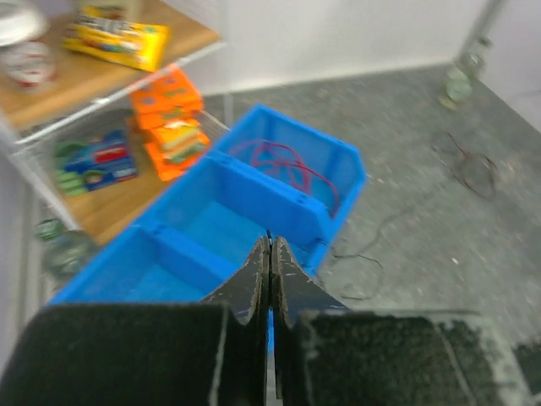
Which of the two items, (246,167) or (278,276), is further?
(246,167)

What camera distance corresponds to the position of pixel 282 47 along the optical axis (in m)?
0.790

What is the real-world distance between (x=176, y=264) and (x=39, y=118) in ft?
0.781

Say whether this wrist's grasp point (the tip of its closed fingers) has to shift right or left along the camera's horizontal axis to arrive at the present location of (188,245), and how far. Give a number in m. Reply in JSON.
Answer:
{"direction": "left", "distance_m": 0.109}

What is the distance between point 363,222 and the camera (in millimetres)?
611

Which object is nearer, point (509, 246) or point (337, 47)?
point (509, 246)

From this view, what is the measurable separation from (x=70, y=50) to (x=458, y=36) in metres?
1.017

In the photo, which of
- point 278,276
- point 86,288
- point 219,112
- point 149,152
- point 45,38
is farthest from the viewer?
point 219,112

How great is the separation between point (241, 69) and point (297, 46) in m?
0.147

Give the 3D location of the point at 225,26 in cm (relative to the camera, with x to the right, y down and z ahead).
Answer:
(-10.8, -37.7, 70.1)

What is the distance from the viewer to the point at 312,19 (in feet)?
2.498

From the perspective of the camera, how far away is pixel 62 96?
1.209ft

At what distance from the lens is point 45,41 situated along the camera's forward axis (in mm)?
421

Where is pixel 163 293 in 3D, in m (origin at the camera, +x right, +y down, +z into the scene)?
(-0.166, 0.132, 0.489)

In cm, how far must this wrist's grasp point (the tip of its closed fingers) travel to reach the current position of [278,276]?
5.1

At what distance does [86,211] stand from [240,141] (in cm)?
28.6

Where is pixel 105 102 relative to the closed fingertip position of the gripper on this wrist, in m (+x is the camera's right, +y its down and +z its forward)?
(-0.199, -0.139, 0.239)

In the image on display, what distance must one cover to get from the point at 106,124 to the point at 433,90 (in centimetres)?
80.8

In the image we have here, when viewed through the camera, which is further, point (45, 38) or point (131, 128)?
point (131, 128)

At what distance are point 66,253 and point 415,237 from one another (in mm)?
546

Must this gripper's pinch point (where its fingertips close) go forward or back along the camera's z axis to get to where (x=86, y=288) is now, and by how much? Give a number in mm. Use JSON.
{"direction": "forward", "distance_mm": 247}

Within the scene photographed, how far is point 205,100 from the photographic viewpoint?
30.57 inches

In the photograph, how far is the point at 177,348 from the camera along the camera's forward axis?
0.032 meters

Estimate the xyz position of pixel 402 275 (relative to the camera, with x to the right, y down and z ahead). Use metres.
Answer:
(0.213, 0.120, 0.554)

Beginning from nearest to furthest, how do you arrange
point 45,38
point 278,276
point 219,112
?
point 278,276
point 45,38
point 219,112

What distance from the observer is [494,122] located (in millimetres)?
835

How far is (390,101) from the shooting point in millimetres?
841
